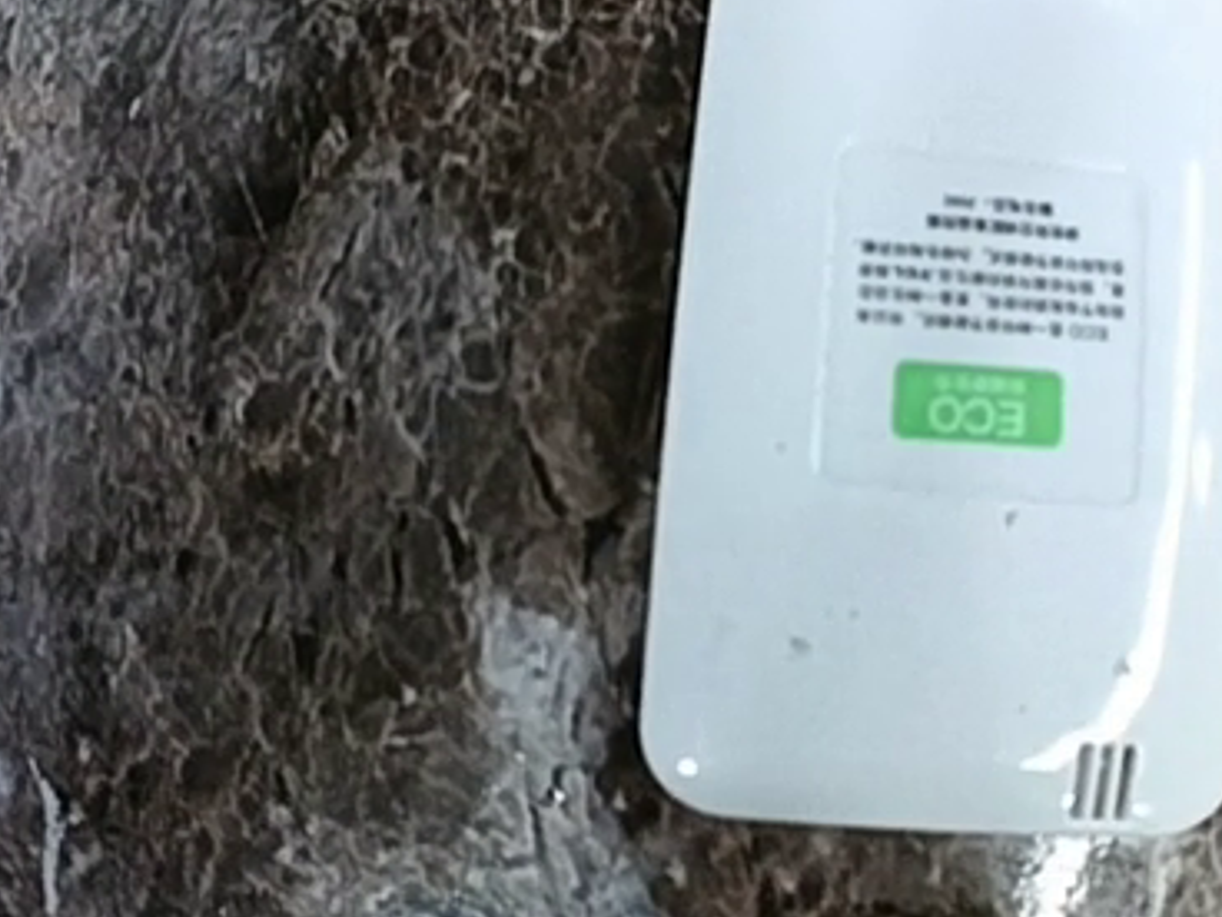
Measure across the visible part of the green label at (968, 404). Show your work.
Real size ≈ 1.5 cm
Edge pixels: (893, 400), (1062, 410)
Size in pixels = √((1062 - 893)² + (410 - 400)²) = 169 px
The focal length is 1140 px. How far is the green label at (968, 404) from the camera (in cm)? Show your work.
Distance = focal length × real size / size in pixels = 1140 × 1.5 / 169 = 10.1 cm
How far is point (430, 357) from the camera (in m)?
0.114
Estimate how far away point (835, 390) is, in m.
0.097
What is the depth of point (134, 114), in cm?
11.6
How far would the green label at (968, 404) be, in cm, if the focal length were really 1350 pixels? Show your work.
Distance = focal length × real size / size in pixels = 1350 × 1.5 / 169 = 12.0 cm
